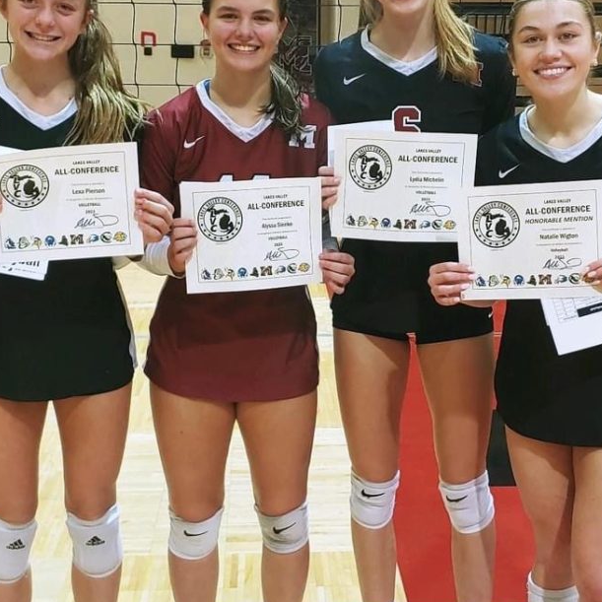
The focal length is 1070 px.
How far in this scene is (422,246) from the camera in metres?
2.14

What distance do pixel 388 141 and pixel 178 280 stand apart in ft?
1.60

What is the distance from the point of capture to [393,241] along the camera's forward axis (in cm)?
213

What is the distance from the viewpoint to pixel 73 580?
2.19 meters

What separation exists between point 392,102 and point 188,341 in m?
0.62

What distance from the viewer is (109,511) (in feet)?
7.14

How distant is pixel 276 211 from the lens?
2.02 metres

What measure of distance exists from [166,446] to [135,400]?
2.31 metres

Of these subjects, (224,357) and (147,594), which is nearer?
(224,357)

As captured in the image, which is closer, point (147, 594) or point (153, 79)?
point (147, 594)

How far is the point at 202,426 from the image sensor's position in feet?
6.92

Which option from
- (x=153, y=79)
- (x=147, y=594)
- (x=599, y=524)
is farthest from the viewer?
(x=153, y=79)

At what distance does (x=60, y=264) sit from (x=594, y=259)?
0.99m

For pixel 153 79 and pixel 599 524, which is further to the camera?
pixel 153 79

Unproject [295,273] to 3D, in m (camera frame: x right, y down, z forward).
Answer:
(-0.01, -0.05, 2.05)

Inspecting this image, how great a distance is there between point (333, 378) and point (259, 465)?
244 cm

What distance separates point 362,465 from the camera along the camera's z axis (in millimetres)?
2271

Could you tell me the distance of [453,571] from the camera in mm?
2582

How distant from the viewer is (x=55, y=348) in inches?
79.2

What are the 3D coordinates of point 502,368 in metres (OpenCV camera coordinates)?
(0.38, 0.13, 2.02)

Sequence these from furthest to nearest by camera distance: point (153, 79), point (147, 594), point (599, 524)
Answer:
point (153, 79) → point (147, 594) → point (599, 524)

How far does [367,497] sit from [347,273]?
20.8 inches

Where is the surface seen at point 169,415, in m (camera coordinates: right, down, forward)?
(-0.26, 0.22, 2.11)
